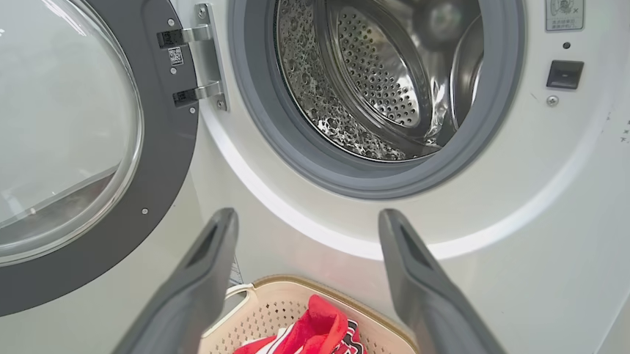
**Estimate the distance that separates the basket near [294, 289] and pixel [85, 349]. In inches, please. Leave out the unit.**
15

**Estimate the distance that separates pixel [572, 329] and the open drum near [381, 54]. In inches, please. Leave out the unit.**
20

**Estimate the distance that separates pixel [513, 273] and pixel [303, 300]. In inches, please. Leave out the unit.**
11

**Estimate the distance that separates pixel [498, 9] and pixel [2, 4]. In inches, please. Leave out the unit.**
14

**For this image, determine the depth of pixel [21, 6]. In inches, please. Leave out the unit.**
10

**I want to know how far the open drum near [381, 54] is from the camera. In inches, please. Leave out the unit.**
27

